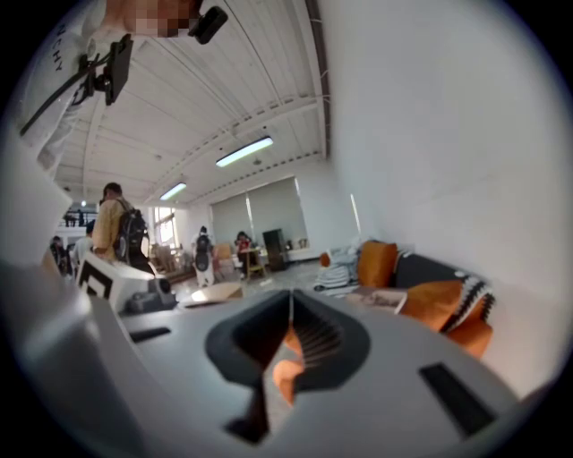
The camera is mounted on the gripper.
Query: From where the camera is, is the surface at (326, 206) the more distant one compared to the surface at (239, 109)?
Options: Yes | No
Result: Yes
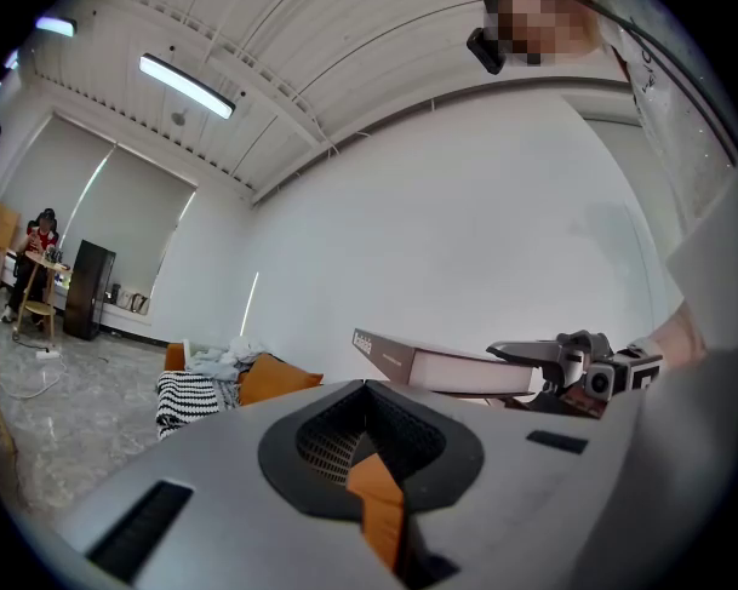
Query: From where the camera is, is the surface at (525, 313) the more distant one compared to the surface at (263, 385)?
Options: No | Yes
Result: No
